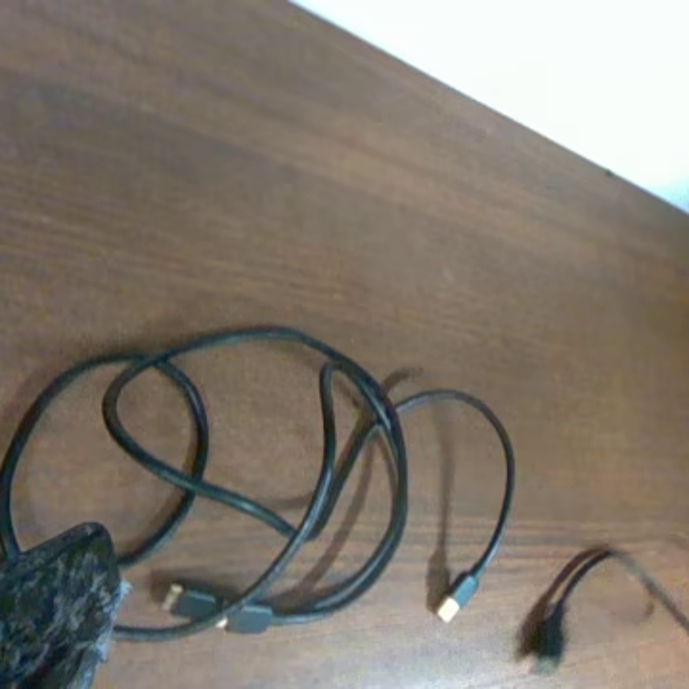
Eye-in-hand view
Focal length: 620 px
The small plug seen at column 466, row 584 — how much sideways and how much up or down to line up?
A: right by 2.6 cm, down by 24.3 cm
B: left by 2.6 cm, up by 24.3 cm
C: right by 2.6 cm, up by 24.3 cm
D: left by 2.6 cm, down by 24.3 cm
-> A
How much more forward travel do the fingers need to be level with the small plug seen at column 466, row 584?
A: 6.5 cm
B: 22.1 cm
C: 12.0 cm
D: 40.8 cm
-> B
